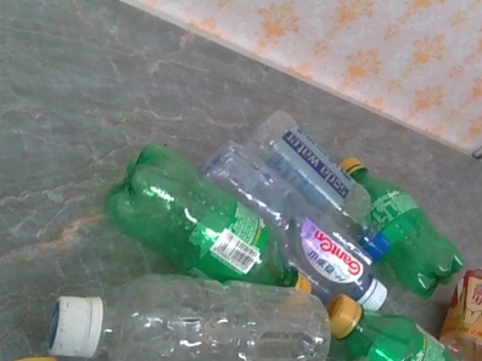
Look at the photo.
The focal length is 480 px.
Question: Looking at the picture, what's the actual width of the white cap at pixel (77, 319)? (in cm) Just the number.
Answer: 2.6

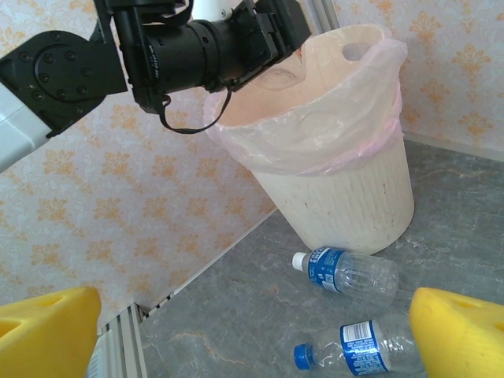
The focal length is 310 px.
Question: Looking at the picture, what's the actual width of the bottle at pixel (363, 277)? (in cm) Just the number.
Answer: 5.9

